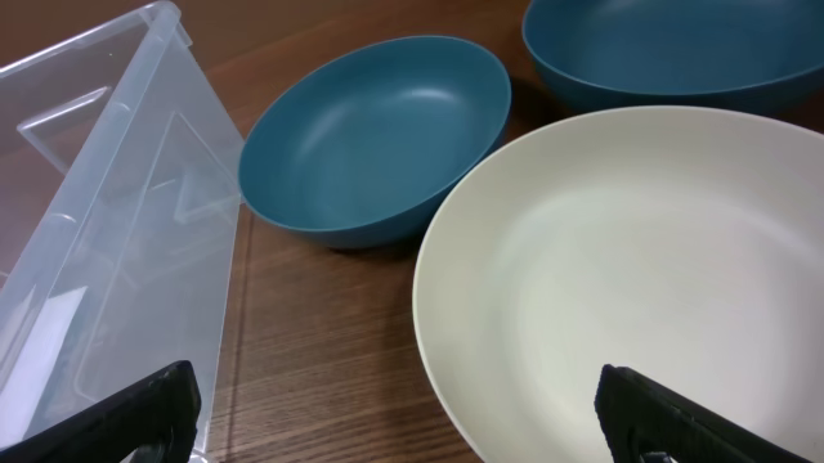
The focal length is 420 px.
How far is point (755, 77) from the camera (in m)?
0.274
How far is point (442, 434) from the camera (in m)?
0.201
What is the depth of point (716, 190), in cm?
21.5
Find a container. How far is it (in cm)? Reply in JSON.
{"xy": [121, 140], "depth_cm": 20.5}
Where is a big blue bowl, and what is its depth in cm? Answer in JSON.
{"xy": [374, 135], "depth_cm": 35.0}
